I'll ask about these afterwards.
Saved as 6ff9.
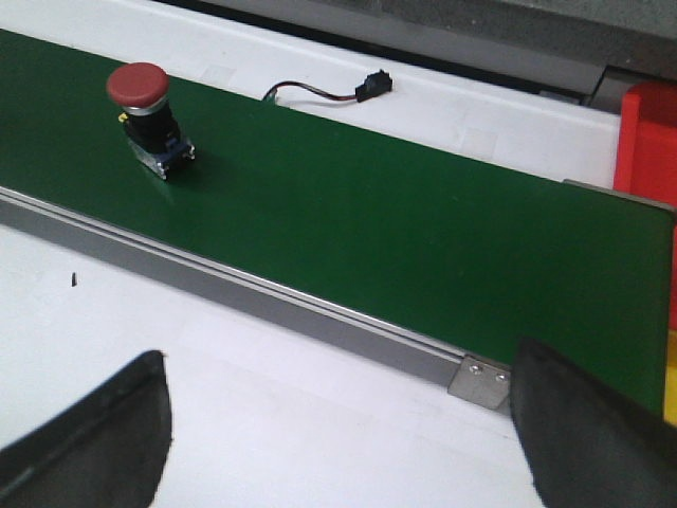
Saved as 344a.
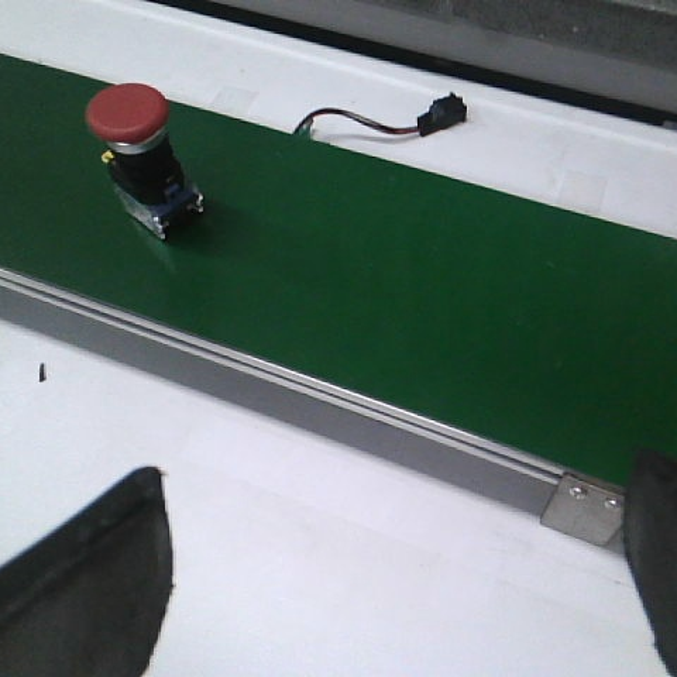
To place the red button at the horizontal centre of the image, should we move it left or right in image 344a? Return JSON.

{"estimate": "right"}

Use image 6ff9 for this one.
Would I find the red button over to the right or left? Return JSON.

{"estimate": "left"}

